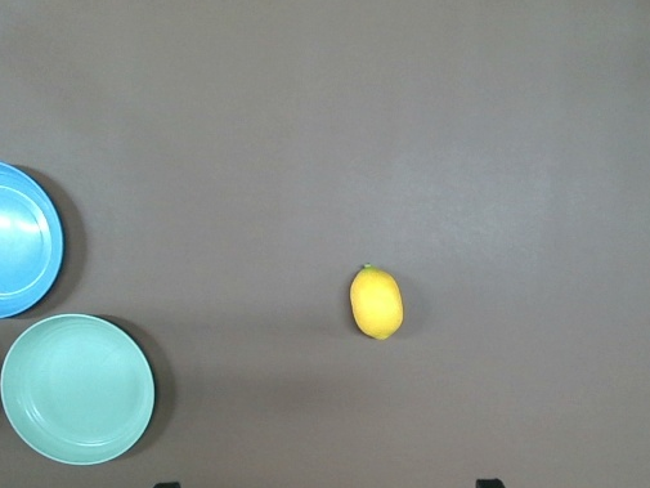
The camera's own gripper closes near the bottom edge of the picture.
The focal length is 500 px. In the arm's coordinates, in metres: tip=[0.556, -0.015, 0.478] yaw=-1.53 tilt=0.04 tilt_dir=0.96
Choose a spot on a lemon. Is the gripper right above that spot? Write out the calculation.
Lemon: at (373, 291)
Where the gripper would land: (363, 324)
Error right in the picture: about 0.013 m
Error up in the picture: about 0.039 m
Picture right, in the arm's axes = (cos(yaw), sin(yaw)) = (cos(-1.53), sin(-1.53)) = (0.041, -0.999)
Picture up, in the arm's axes = (-sin(yaw), cos(yaw)) = (0.999, 0.041)
Move = error right * picture right + error up * picture up = 0.013 * (0.041, -0.999) + 0.039 * (0.999, 0.041) = (0.039, -0.011) m
Target = tip + move = (0.556, -0.015) + (0.039, -0.011) = (0.595, -0.026) m
Length of the move = sqrt(0.039^2 + (-0.011)^2) = 0.041 m
Lined up (within 0.02 m)? 0.041 >= 0.02, so no
